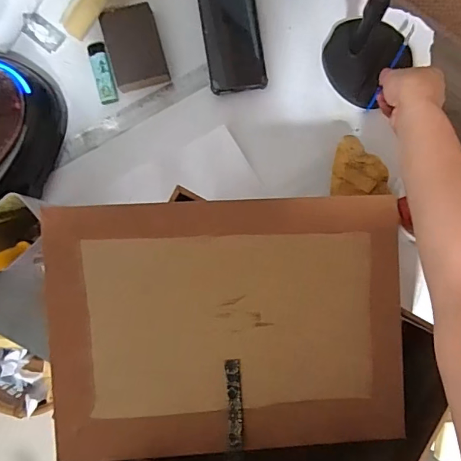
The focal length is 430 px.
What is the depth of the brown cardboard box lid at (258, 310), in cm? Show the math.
Opposite edges: (48, 329), (402, 329)
Physical size ≈ 34.5 cm
Size in pixels = 402 − 48 = 354 px
Distance from the camera = focal length × physical size ÷ size in pixels = 430 × 34.5 ÷ 354 = 41.9 cm
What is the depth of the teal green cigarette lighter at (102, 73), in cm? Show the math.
Opposite edges: (94, 42), (111, 104)
Physical size ≈ 8.9 cm
Size in pixels = √((111 − 94)² + (104 − 42)²) = 64 px
Distance from the camera = focal length × physical size ÷ size in pixels = 430 × 8.9 ÷ 64 = 59.8 cm
